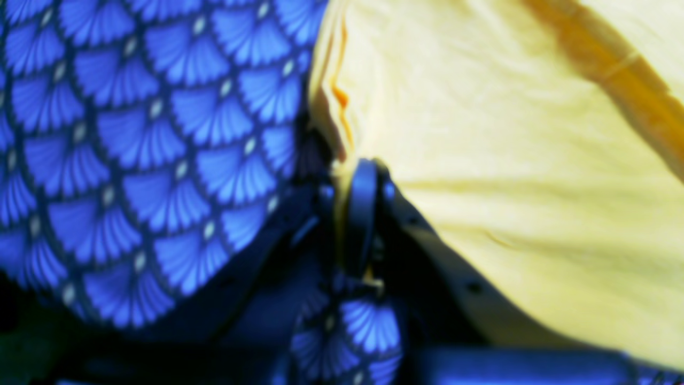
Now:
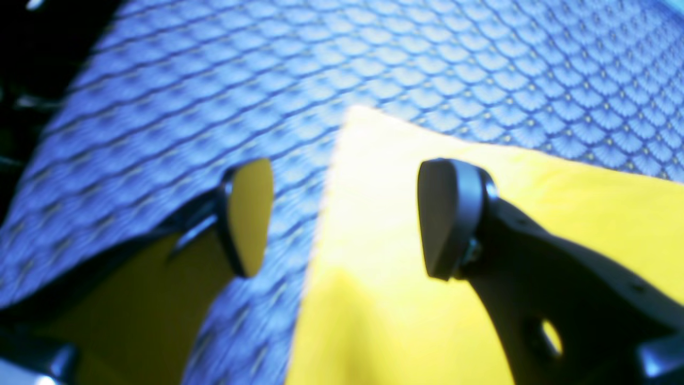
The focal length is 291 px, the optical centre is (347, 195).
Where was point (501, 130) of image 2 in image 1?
out of view
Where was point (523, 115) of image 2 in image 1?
out of view
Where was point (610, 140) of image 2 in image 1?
out of view
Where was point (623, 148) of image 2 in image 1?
out of view
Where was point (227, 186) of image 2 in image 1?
moved
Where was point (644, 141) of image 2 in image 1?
out of view
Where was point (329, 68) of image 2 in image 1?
out of view
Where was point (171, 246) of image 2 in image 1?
on the gripper
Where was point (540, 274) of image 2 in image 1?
on the gripper
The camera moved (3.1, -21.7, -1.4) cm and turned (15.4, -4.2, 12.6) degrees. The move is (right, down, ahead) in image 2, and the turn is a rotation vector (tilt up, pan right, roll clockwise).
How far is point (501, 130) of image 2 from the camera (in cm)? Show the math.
Match in image 1: out of view, so can't triangulate
Depth by eye: about 24.9 cm
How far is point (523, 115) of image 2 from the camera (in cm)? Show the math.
Match in image 1: out of view, so can't triangulate
Depth by eye: about 25.6 cm
